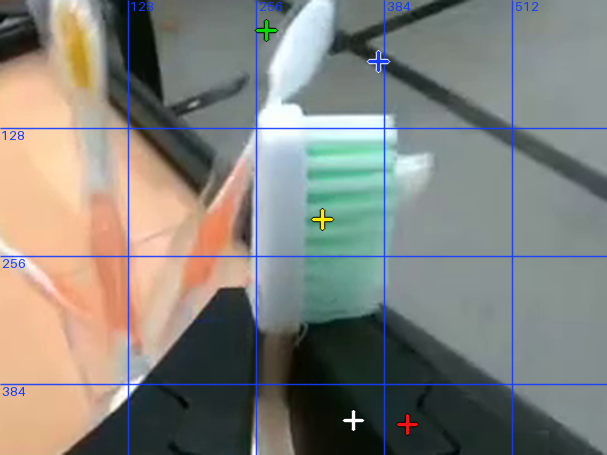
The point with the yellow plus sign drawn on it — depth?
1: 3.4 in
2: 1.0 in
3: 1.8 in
1: 3.4 in
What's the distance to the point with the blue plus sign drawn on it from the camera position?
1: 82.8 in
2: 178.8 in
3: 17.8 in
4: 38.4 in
1: 82.8 in
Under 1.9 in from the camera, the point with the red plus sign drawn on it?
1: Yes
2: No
2: No
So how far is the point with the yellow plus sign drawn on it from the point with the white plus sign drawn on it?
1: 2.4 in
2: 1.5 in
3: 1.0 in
3: 1.0 in
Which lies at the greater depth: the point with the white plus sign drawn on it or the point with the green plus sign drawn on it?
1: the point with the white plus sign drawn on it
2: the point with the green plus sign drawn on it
2: the point with the green plus sign drawn on it
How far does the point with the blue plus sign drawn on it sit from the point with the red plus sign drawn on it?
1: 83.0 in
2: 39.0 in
1: 83.0 in
